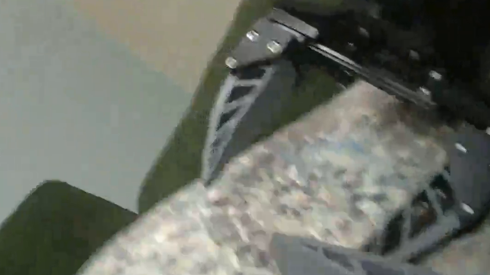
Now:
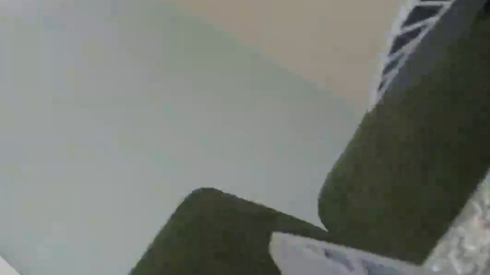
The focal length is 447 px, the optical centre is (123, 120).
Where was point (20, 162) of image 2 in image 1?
out of view
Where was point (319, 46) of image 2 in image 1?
[187, 54]
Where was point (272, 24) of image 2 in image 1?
[147, 29]
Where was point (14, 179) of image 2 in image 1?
out of view
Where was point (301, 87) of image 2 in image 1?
[169, 89]
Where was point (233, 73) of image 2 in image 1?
[107, 72]
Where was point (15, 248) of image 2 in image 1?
out of view
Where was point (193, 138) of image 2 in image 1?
[61, 131]
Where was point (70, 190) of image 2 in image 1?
out of view
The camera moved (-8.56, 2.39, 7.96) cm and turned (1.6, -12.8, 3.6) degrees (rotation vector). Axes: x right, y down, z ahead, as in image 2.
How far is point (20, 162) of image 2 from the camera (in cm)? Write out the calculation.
Same point in image 1: out of view, so can't triangulate
Estimated depth ~ 118.7 cm
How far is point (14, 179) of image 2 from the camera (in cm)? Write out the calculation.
Same point in image 1: out of view, so can't triangulate
Estimated depth ~ 115.0 cm
